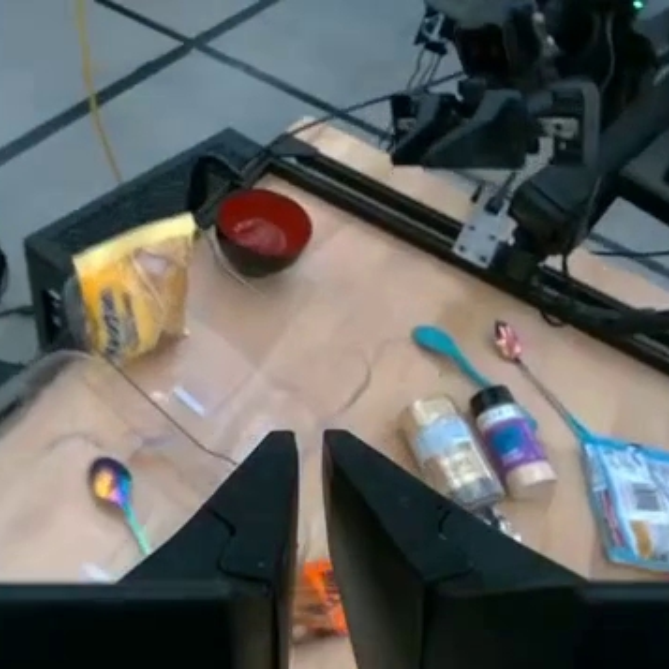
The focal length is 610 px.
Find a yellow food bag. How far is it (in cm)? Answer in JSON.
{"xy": [128, 289], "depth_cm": 54.7}
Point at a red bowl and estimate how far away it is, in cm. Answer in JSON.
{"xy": [263, 231], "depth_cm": 73.3}
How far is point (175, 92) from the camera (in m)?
2.491
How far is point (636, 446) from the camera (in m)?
0.650
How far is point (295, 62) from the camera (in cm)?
282.8
